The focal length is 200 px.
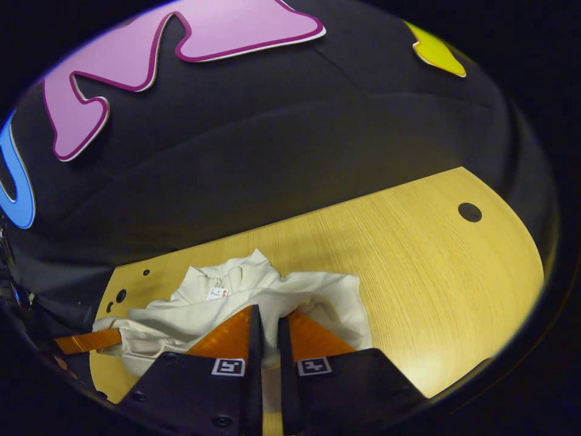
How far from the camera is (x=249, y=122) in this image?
226mm

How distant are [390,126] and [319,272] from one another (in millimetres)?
298

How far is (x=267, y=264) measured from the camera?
31.5 centimetres

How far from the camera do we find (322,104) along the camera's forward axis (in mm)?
225

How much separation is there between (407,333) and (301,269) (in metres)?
0.202

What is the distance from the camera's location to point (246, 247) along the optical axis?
376 millimetres

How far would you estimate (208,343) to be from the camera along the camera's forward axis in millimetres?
75

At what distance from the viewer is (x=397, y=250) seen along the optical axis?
0.270m

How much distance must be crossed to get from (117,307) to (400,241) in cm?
67.7

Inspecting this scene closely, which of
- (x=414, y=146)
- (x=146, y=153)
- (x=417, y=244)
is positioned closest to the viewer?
(x=146, y=153)

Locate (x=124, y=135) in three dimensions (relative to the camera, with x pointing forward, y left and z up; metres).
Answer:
(0.165, 0.214, 0.130)

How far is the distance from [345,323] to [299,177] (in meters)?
0.259

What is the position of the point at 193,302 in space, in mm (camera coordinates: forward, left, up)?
(286, 168, -173)

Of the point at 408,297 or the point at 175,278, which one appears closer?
the point at 408,297

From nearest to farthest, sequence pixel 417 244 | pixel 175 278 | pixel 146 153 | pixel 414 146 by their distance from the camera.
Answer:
1. pixel 146 153
2. pixel 417 244
3. pixel 414 146
4. pixel 175 278

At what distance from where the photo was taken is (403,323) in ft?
0.598

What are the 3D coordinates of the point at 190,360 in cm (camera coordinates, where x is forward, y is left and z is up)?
(5.4, 4.0, -7.1)

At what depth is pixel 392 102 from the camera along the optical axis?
0.229 m

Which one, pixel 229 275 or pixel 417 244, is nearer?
pixel 417 244

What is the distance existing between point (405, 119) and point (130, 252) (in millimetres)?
718

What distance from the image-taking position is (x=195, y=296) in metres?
0.296

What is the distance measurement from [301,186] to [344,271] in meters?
0.180

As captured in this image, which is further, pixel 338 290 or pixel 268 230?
pixel 268 230
